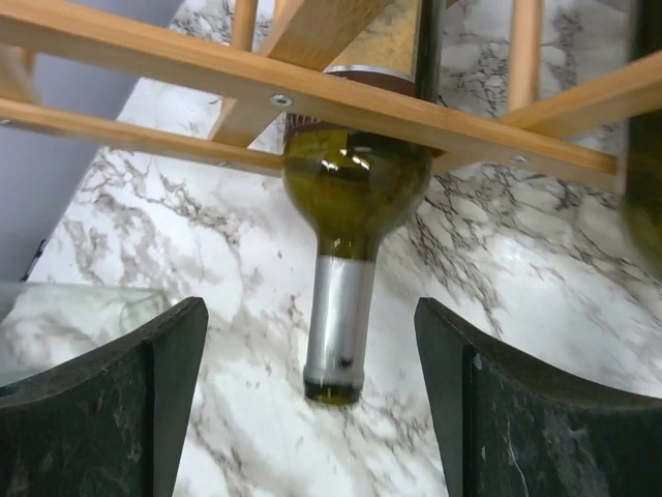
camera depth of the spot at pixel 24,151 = 40.6 centimeters
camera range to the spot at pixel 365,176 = 20.1 centimeters
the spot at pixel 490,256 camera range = 27.1 centimeters
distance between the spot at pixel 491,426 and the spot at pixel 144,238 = 35.5 centimeters
